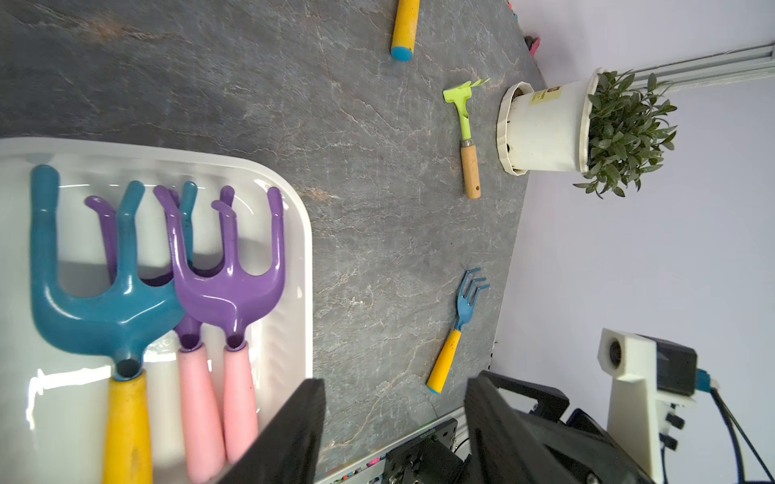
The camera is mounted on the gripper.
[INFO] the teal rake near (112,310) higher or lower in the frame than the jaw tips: higher
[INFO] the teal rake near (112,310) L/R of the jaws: left
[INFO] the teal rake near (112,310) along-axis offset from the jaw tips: 2.5 in
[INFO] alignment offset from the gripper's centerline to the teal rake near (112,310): left by 6.5 in / down by 0.8 in
